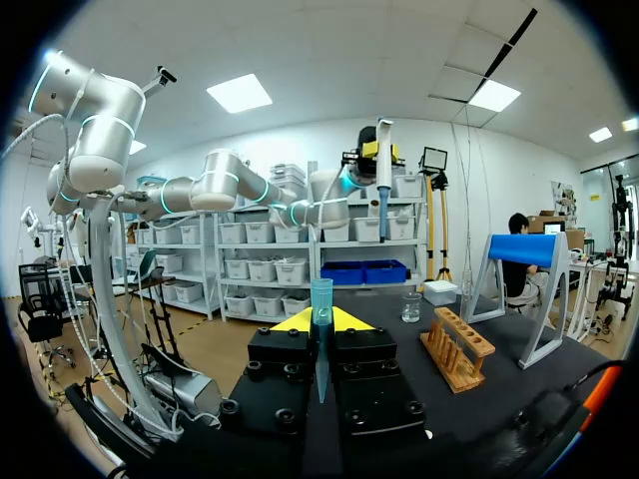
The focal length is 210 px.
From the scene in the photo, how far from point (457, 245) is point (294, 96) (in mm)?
2779

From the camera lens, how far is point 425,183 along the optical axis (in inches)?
74.43

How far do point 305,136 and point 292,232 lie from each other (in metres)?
1.426

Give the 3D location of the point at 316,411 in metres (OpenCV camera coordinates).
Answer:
(-0.012, 0.290, 0.250)

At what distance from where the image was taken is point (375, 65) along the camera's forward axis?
5.048ft

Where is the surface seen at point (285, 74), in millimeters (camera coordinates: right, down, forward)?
(-396, -1627, 1688)

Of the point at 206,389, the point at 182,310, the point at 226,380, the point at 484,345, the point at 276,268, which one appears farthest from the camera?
the point at 182,310

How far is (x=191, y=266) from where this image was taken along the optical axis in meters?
2.834

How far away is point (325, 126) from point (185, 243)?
8.088ft

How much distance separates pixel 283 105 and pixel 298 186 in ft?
3.620

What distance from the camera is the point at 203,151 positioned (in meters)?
2.928

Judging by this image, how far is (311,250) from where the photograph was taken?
2113mm

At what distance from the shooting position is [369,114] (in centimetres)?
250.2

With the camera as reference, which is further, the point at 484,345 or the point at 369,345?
the point at 484,345

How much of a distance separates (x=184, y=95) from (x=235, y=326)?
279.6 cm

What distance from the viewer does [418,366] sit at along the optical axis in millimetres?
346

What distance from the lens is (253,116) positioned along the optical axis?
2443mm

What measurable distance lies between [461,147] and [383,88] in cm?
145.3

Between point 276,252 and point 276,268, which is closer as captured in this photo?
point 276,268

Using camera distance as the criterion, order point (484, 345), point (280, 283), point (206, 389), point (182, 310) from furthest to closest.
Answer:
point (182, 310) > point (280, 283) > point (206, 389) > point (484, 345)

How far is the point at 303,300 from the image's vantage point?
2175mm

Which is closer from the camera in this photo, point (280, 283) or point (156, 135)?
point (280, 283)

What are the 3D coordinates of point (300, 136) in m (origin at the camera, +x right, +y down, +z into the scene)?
(-0.329, -1.344, 2.703)
